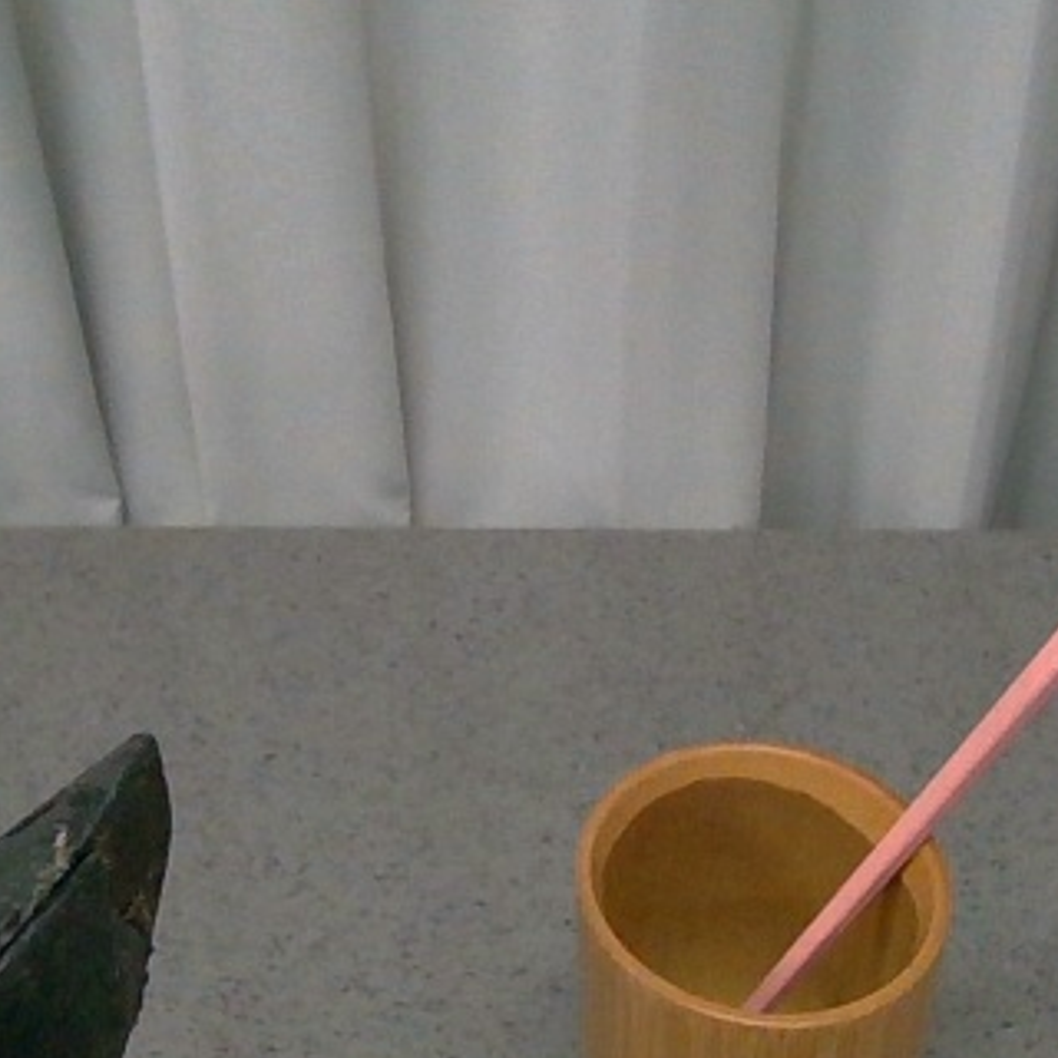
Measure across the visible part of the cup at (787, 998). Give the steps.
Real size ≈ 7.0 cm
Edges: (586, 998), (930, 998)
Apparent size = 930 - 586 = 344 px
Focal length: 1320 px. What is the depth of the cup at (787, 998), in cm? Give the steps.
Depth = focal length × real size / apparent size = 1320 × 7.0 / 344 = 26.9 cm
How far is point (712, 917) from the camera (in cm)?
34.3
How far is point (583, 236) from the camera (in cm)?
57.0
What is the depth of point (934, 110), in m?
0.560
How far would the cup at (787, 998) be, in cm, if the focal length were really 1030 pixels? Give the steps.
Depth = focal length × real size / apparent size = 1030 × 7.0 / 344 = 21.0 cm
